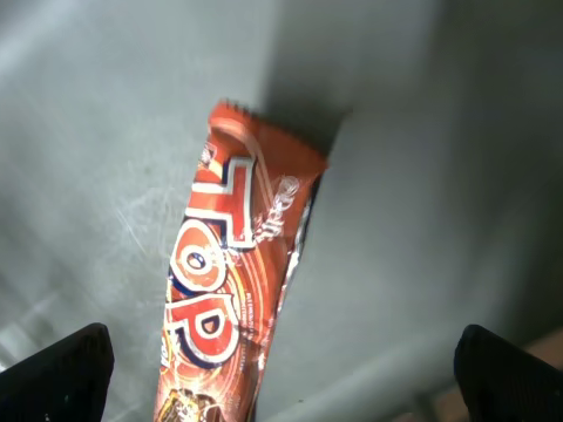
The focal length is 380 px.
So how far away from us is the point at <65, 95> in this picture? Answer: approximately 143mm
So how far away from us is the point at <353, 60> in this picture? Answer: approximately 137mm
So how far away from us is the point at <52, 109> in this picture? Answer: approximately 145mm
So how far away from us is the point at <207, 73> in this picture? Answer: approximately 140mm
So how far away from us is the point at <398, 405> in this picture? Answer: approximately 167mm
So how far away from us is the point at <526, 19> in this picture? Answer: approximately 132mm
